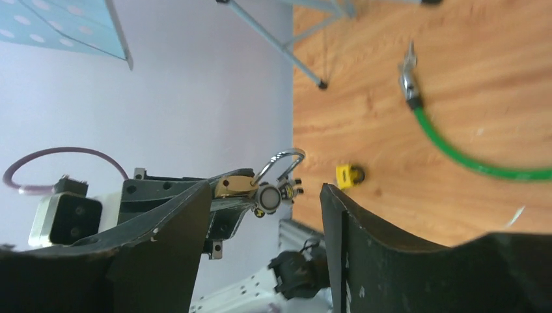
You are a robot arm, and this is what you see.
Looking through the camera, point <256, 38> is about 86.7 centimetres away.
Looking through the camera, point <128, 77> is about 73.1 centimetres away.
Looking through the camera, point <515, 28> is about 31.3 centimetres away.
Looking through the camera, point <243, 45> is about 85.0 centimetres away.
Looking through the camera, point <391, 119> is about 47.8 centimetres away.
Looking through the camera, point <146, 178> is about 26.9 centimetres away.
